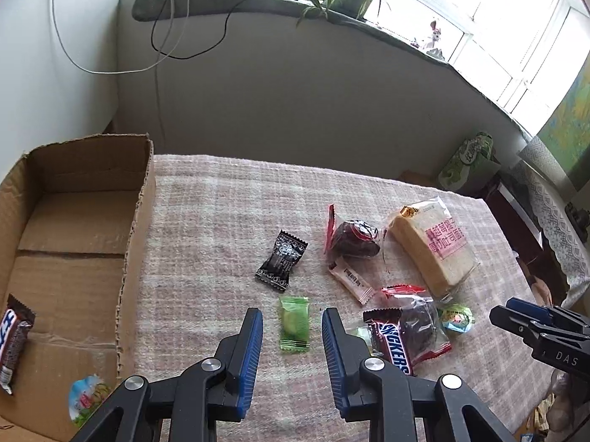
sensor-to-cardboard box at (76, 264) distance: 7 in
sensor-to-green candy packet at (293, 310) distance: 8 in
